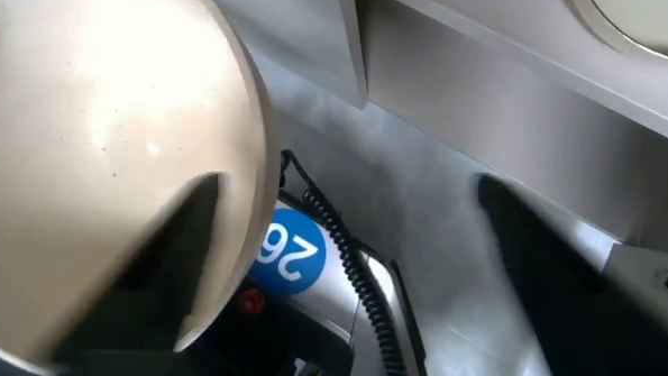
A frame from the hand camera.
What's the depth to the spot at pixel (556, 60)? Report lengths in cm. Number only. 20.3
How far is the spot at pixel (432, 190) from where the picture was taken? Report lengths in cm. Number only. 62.6
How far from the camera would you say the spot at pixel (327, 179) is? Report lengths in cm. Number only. 65.4
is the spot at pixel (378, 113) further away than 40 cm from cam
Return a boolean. True
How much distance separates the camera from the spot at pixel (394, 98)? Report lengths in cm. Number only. 50.5
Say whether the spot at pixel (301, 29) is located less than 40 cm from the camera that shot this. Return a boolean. True
